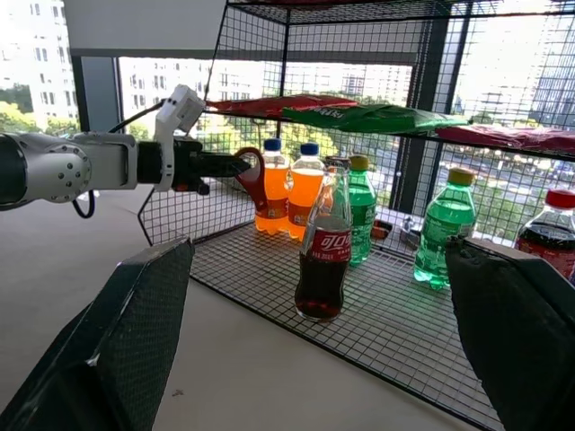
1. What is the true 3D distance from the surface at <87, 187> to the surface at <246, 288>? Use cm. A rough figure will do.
22cm.
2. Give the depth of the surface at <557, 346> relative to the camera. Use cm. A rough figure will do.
6cm.
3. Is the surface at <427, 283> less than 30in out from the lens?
Yes.
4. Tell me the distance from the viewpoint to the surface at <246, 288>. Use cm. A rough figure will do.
45cm.
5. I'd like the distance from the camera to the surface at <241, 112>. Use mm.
403mm.
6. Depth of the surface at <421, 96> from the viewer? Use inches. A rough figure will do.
32in.
